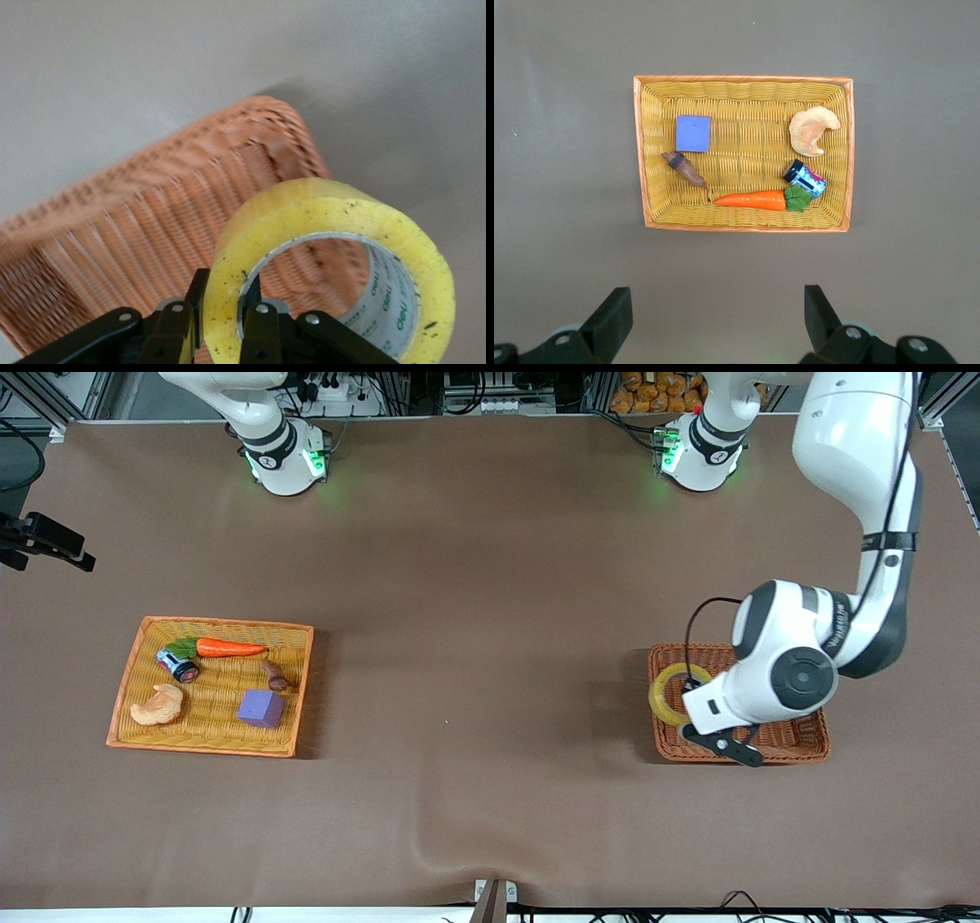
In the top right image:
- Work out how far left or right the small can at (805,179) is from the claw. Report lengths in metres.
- 0.142 meters right.
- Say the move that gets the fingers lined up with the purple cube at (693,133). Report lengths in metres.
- 0.068 meters left and 0.107 meters up.
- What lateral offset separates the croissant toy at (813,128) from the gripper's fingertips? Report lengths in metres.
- 0.151 meters right.
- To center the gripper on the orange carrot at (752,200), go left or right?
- Right.
